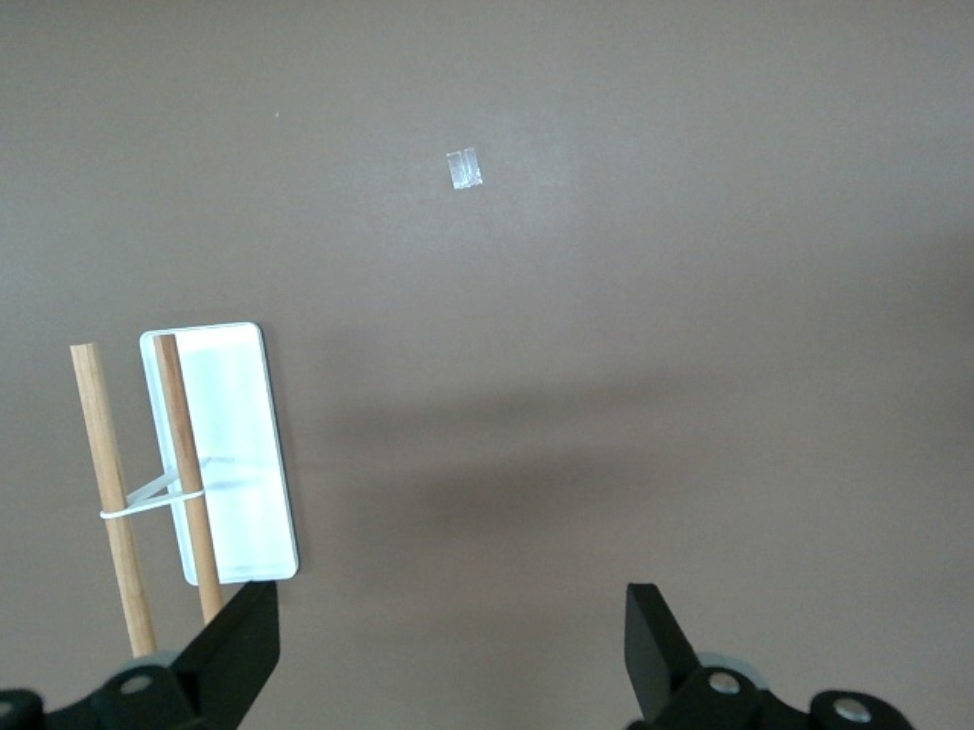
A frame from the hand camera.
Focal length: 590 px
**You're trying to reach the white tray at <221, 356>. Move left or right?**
left

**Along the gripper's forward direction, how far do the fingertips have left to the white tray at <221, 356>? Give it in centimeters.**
about 35.6 cm

